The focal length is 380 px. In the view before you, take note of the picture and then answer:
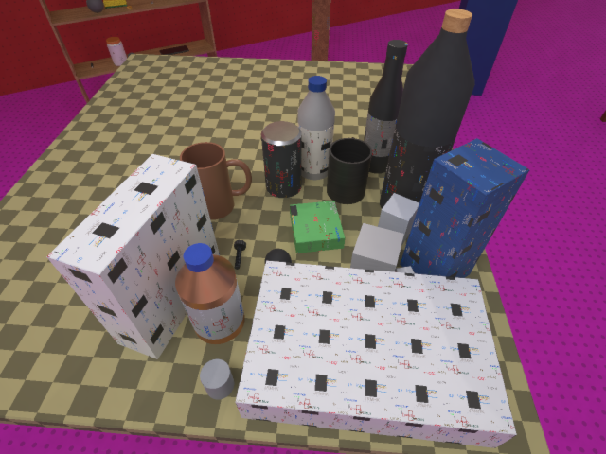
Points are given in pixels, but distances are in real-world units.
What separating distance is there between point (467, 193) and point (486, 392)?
21.2 centimetres

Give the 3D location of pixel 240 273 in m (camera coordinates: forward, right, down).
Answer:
(0.567, -0.095, 0.071)

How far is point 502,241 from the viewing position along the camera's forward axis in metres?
1.507

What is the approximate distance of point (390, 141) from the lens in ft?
2.209

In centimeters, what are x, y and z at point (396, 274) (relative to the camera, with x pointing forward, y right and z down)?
(49.8, 12.3, 6.3)

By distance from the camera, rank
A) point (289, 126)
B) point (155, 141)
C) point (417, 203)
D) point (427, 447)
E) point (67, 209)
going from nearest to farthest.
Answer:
1. point (427, 447)
2. point (417, 203)
3. point (289, 126)
4. point (67, 209)
5. point (155, 141)

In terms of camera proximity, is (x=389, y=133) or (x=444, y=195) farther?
(x=389, y=133)

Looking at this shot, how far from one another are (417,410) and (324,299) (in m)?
0.159

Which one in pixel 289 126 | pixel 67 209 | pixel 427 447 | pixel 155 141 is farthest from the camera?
pixel 155 141

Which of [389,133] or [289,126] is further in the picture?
[389,133]

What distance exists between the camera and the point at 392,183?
0.601 m

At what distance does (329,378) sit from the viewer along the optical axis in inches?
15.98

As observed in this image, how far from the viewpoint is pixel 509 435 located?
0.374 m

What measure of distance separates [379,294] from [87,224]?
13.40 inches

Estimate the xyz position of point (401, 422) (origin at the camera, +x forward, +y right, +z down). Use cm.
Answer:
(38.0, 10.0, 19.7)

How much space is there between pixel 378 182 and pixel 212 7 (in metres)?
2.371

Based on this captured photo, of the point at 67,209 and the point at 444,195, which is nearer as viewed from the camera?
the point at 444,195

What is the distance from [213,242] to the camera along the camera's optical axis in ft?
1.782

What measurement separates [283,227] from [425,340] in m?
0.293

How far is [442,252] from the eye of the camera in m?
0.483

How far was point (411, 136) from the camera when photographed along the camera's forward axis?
525 mm

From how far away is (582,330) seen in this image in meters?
1.249

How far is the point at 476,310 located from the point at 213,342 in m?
0.334
